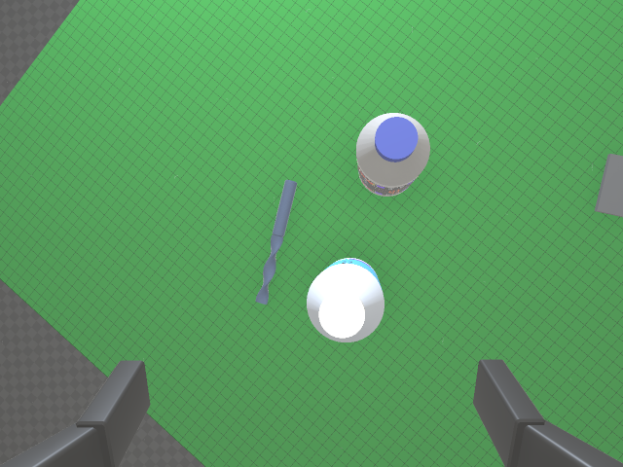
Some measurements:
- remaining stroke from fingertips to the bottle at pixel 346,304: 15.0 cm
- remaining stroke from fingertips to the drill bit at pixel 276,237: 31.5 cm
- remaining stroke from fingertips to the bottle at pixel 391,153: 20.7 cm
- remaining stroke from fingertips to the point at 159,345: 30.1 cm
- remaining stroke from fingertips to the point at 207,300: 31.1 cm
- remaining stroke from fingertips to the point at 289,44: 38.7 cm
